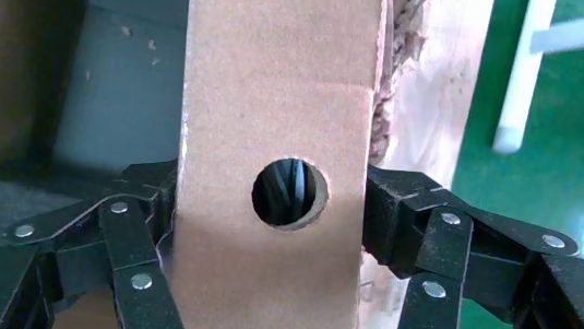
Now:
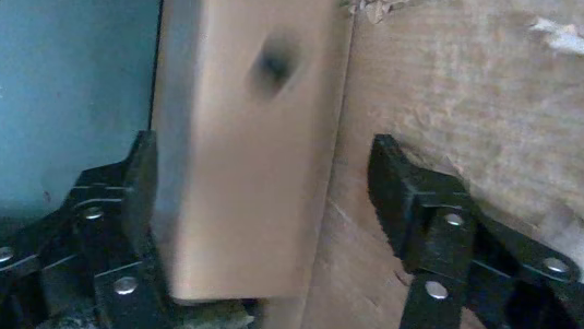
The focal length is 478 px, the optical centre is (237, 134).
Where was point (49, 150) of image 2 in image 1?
[163, 145]
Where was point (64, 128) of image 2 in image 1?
[173, 134]
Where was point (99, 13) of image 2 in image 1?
hidden
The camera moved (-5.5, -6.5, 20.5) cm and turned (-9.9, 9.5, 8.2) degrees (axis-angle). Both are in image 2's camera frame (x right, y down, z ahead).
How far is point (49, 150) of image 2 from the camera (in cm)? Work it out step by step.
In image 1: (163, 145)
Lens distortion: small
Corrected for the turn = (163, 145) rotated by (9.9, -9.5, -8.2) degrees = (74, 78)
Parallax in y = 78 − 150 = -72 px
Pixels from centre = 78 − 134 = -56 px
Depth = (focal length × move down − pixels from centre × move ahead) / parallax = (478 × (-6.5) − (-56) × 20.5) / (-72) = (-3107 − (-1148)) / (-72) = -1959 / (-72) = 27.2 cm
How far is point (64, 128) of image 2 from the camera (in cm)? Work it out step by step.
In image 1: (173, 134)
Lens distortion: small
Corrected for the turn = (173, 134) rotated by (9.9, -9.5, -8.2) degrees = (83, 65)
Parallax in y = 65 − 128 = -63 px
Pixels from centre = 65 − 134 = -69 px
Depth = (focal length × move down − pixels from centre × move ahead) / parallax = (478 × (-6.5) − (-69) × 20.5) / (-63) = (-3107 − (-1414.5)) / (-63) = -1692.5 / (-63) = 26.9 cm
